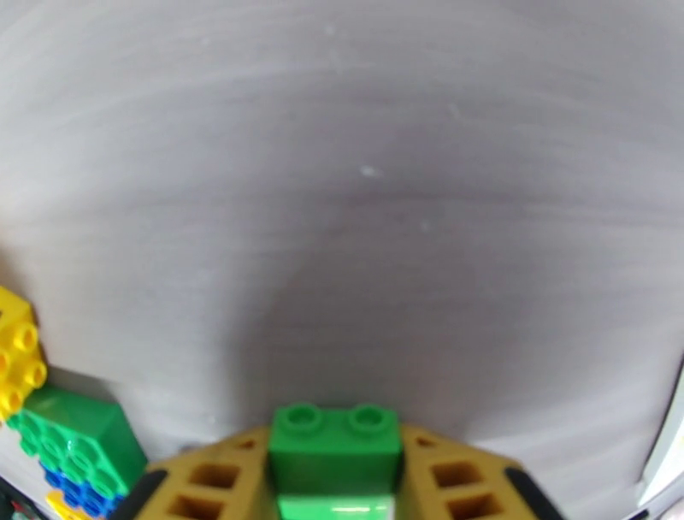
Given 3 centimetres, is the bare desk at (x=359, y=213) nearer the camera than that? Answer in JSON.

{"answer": false}

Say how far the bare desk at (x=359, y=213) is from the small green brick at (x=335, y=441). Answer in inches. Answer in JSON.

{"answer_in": 2.0}

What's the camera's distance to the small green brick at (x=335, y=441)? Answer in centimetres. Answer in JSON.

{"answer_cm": 7.3}

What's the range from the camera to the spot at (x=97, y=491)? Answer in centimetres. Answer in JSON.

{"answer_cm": 7.9}

